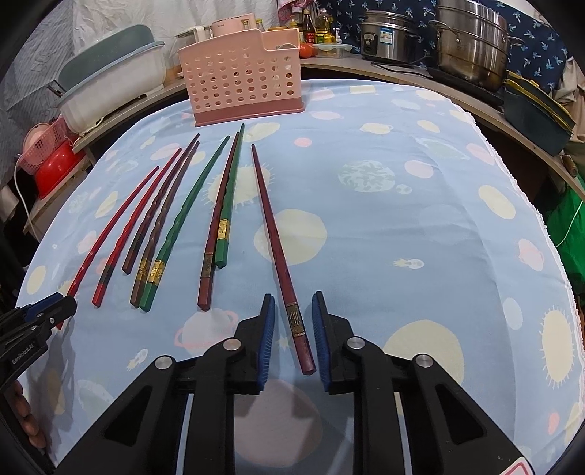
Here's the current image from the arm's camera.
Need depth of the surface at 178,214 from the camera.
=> I'd say 18.3 cm.
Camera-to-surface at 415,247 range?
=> 13.7 cm.
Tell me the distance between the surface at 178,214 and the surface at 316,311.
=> About 15.0 cm apart.
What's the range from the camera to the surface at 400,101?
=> Close to 29.2 cm.
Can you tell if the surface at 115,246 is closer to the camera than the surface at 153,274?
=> nope
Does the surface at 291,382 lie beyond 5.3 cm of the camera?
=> yep
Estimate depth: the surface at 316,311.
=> The surface at 316,311 sits about 10.8 cm away.
